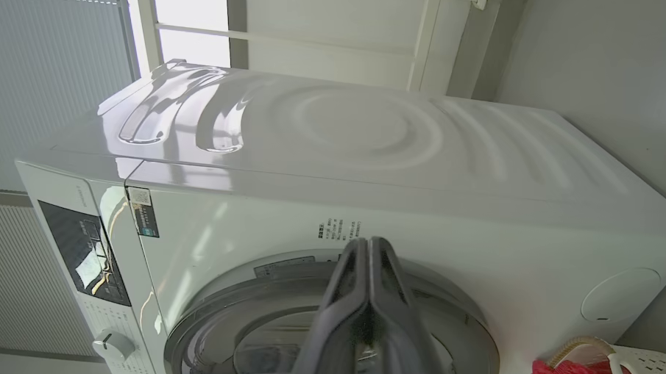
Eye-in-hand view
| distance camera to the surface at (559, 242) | 41.3 cm |
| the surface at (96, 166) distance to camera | 41.4 cm |
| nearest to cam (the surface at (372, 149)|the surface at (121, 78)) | The surface at (372, 149) |
